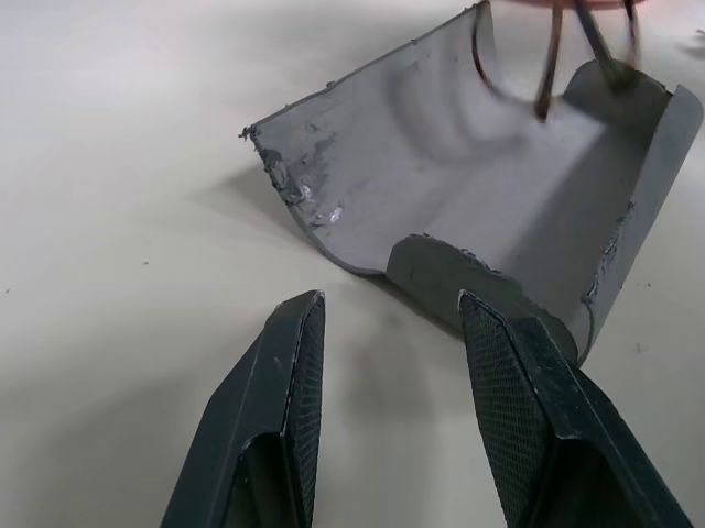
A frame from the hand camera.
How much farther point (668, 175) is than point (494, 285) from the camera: 0.027 metres.
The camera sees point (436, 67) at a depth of 0.188 metres.
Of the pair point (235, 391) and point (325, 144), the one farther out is point (325, 144).
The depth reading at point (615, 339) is 0.120 metres.
